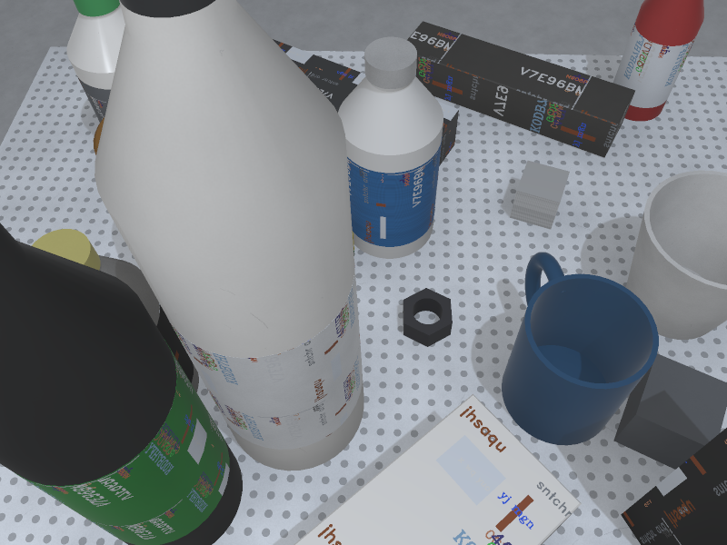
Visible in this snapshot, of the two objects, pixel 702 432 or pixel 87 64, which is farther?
pixel 87 64

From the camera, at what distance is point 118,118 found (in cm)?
19.8

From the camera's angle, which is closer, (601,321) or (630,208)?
(601,321)

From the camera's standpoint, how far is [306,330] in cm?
26.7

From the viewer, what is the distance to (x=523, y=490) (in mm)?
321

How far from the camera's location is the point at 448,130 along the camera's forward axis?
51.3 cm

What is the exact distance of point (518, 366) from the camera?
375mm

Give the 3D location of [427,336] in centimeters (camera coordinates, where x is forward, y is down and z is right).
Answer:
(43.2, 4.2, 4.2)

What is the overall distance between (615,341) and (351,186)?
0.193 meters

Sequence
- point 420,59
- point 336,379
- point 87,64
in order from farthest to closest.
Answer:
1. point 420,59
2. point 87,64
3. point 336,379

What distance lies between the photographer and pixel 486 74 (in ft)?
1.768

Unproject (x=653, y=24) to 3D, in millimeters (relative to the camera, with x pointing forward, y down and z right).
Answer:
(487, -184, 216)

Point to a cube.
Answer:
(539, 194)

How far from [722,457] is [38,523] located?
14.44 inches

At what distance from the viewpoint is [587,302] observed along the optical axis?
15.28 inches

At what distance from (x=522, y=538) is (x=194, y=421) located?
6.39 inches

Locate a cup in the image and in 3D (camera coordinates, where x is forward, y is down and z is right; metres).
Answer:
[693, 245], at (0.454, -0.019, 0.229)

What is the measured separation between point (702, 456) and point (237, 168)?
0.233 metres

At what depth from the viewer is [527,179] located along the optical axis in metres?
0.482
